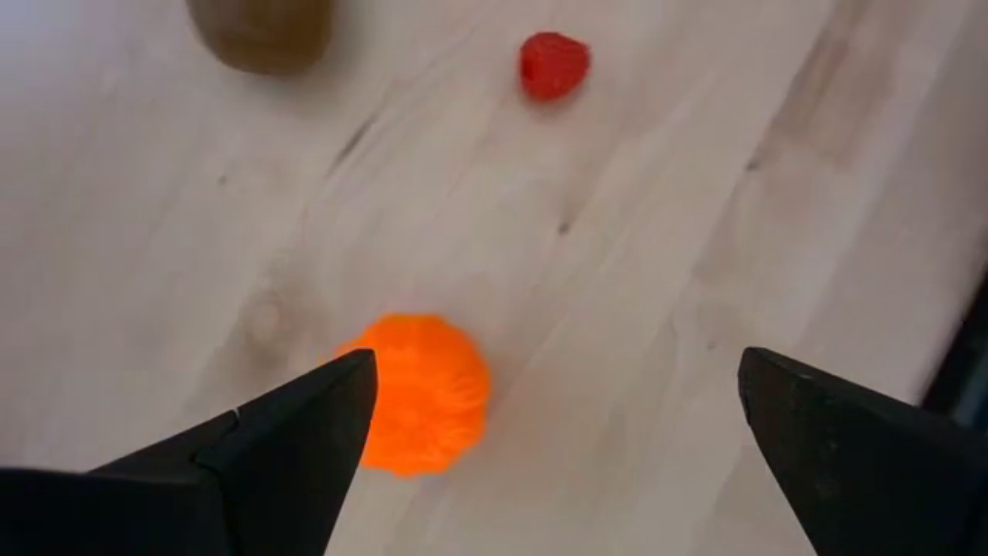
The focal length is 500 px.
- Relative to the gripper's current aim, how far over and up or down is the orange toy pumpkin?
a. right by 0.029 metres, up by 0.021 metres
b. left by 0.029 metres, up by 0.021 metres
c. right by 0.029 metres, down by 0.021 metres
d. left by 0.029 metres, down by 0.021 metres
- d
- How much more forward travel do the fingers need to be level with the orange toy pumpkin?
a. 0.056 metres
b. 0.033 metres
- b
